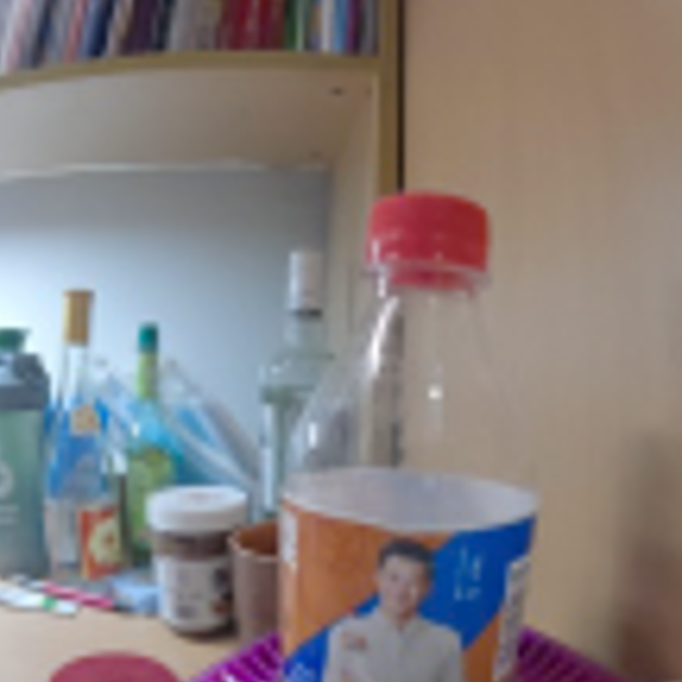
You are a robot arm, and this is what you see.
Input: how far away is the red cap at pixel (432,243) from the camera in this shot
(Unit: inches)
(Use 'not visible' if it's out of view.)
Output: 4
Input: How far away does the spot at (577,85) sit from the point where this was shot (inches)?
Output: 7
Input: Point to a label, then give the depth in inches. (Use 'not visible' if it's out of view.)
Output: (407,584), 3 inches
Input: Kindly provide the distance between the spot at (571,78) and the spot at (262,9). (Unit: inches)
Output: 16
